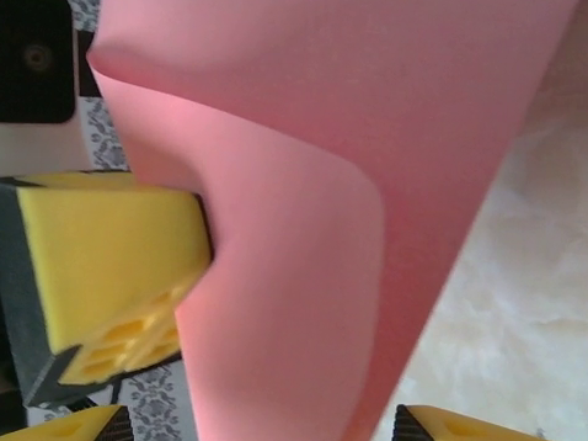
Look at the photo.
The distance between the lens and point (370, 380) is 0.091 metres.
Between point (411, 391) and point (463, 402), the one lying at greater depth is point (411, 391).
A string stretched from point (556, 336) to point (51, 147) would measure 0.184 metres.
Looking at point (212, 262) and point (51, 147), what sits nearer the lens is point (212, 262).
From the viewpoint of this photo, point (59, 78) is 0.153 metres away.
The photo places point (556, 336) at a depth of 0.173 metres.
